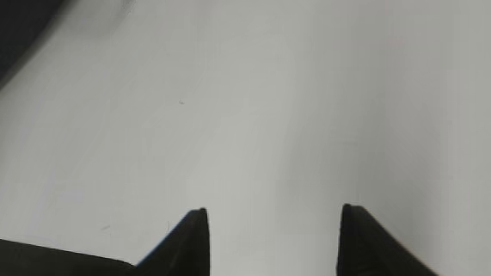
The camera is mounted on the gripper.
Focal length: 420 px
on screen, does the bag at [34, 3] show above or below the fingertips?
The bag at [34, 3] appears above the fingertips in the camera image.
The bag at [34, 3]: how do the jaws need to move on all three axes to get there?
Go 20.2cm to the left, 3.6cm up and 29.7cm forward.
